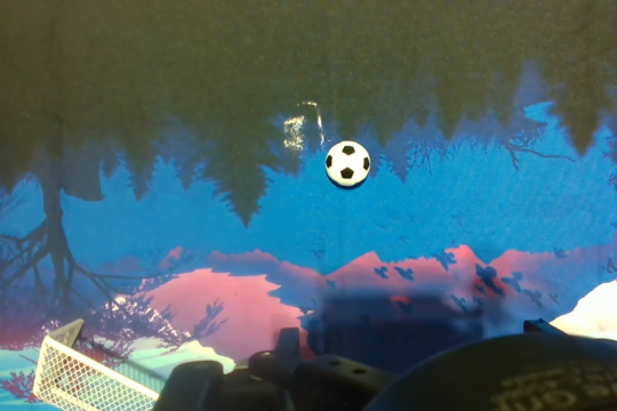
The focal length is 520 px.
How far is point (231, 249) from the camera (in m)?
0.427
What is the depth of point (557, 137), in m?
0.423
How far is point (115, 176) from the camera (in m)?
0.427
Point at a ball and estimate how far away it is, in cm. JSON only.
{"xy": [347, 158], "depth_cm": 39.5}
